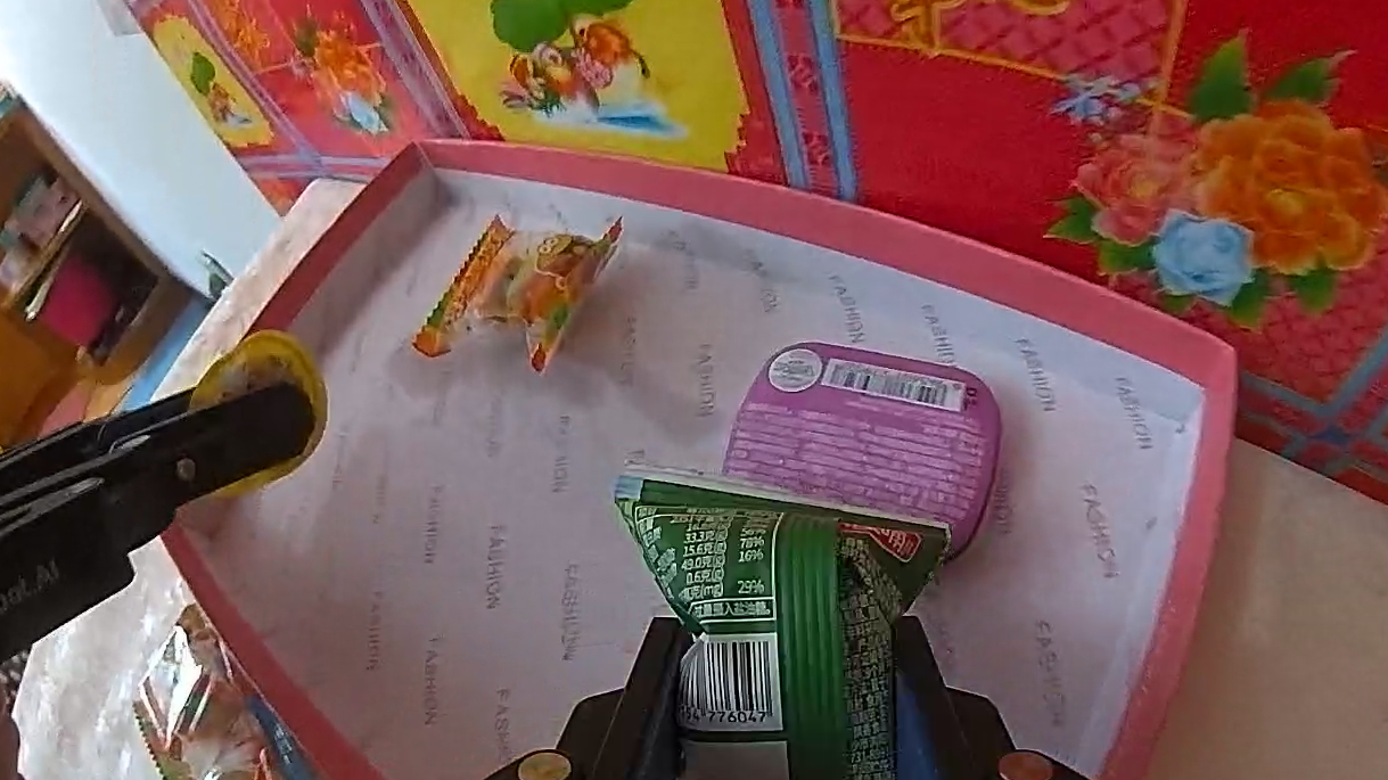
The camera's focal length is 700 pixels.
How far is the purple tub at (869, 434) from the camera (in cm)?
15.6
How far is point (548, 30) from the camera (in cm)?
15.1
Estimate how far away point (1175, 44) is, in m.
0.09
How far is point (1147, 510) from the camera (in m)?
0.15
